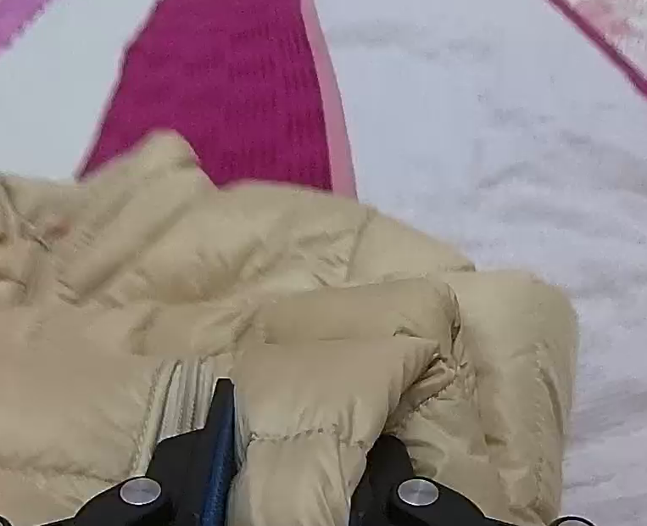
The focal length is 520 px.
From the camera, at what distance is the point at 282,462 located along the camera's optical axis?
93 mm

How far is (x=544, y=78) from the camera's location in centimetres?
29.1

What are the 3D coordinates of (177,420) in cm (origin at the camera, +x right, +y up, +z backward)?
(-4.1, -4.5, -13.9)

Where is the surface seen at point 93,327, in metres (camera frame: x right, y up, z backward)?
(-0.091, -0.026, -0.189)

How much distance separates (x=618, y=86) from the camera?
275 mm

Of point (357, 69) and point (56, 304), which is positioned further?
point (357, 69)

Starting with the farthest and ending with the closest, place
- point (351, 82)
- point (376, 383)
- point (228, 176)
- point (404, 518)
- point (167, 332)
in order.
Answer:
point (351, 82) > point (228, 176) > point (167, 332) > point (376, 383) > point (404, 518)

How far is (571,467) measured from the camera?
150 mm

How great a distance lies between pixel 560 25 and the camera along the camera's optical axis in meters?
0.334

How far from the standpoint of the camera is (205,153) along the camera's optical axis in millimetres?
320

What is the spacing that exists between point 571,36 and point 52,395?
38.6 cm

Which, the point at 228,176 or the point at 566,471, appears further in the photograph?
the point at 228,176

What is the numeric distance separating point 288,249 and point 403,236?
4.5 cm

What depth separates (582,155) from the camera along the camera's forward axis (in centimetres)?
24.0

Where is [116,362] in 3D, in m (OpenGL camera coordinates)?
(-0.071, -0.035, -0.166)

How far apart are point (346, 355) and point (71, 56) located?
1.789 feet

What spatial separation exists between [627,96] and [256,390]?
0.287 metres

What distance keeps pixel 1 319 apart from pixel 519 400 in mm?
223

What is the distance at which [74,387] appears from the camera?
0.532ft

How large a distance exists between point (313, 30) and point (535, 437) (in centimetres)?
36.3

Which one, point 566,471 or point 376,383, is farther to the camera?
point 566,471

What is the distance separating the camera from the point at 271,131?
0.318m

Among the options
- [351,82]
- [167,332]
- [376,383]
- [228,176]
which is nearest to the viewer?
[376,383]
